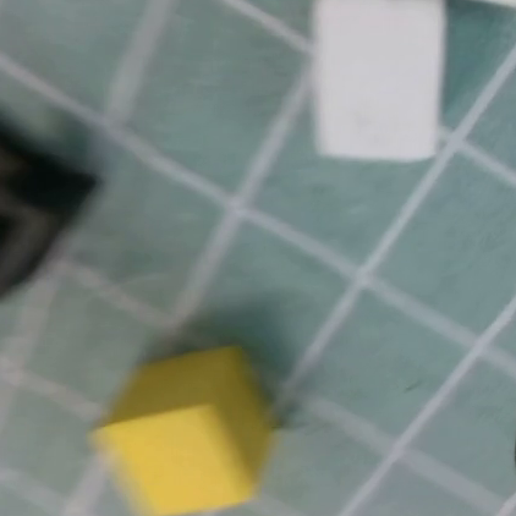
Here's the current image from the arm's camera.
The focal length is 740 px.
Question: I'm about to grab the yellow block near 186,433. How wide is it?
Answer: 49 mm

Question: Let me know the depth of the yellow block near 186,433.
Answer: 200 mm

